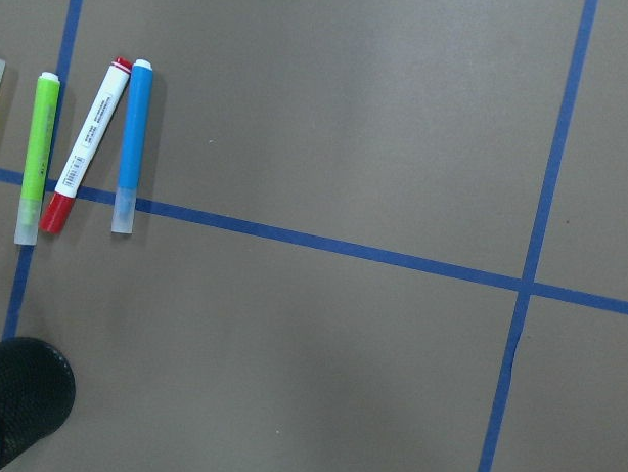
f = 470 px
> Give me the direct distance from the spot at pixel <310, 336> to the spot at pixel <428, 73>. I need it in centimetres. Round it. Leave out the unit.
23
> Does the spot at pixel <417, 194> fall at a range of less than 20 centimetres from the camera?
No.
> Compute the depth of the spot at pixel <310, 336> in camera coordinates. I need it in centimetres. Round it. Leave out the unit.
37
